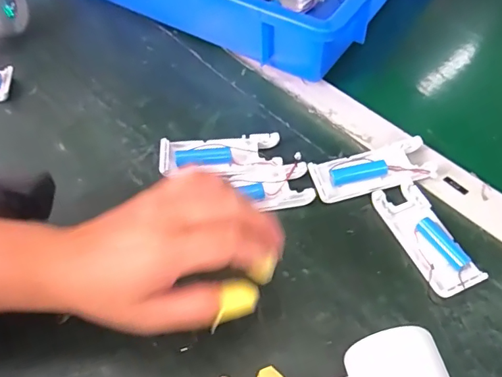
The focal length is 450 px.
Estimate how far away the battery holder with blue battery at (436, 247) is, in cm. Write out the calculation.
Edge pixels: (379, 190), (461, 292)
True span ~ 10.6 cm
Span in the image = sqrt((461 - 379)**2 + (292 - 190)**2) = 131 px
Distance from the camera = focal length * true span / span in the image = 450 * 10.6 / 131 = 36.4 cm
